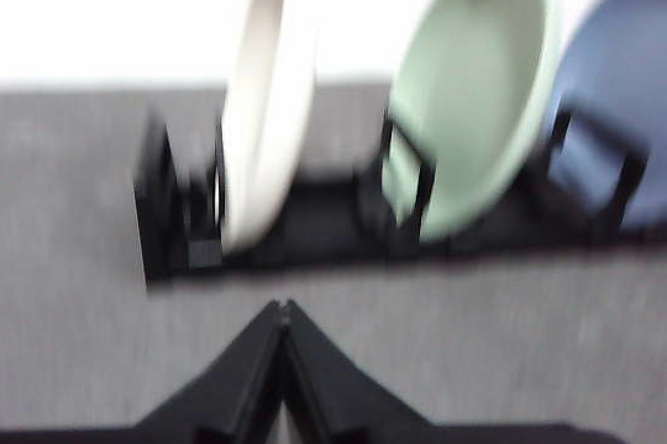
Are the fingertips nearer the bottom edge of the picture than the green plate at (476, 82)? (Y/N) Y
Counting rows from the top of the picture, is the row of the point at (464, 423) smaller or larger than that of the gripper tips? larger
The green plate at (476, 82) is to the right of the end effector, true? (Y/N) Y
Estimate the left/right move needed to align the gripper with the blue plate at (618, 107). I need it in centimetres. right by 27.7 centimetres
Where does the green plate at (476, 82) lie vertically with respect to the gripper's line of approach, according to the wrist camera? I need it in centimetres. up by 1.3 centimetres
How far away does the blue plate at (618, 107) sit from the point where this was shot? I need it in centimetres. 46.4 centimetres
